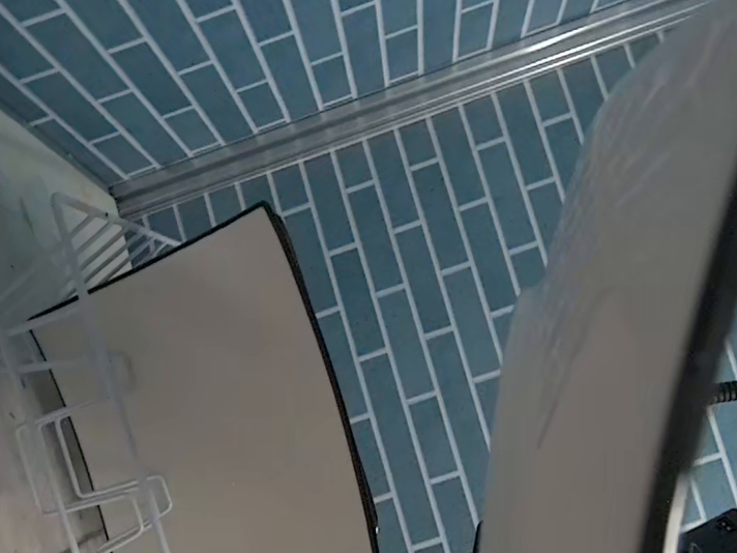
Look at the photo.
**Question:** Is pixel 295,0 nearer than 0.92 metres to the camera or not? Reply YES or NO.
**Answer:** YES

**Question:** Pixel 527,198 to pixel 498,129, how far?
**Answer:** 0.085 metres

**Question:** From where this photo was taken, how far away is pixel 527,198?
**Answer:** 0.839 metres

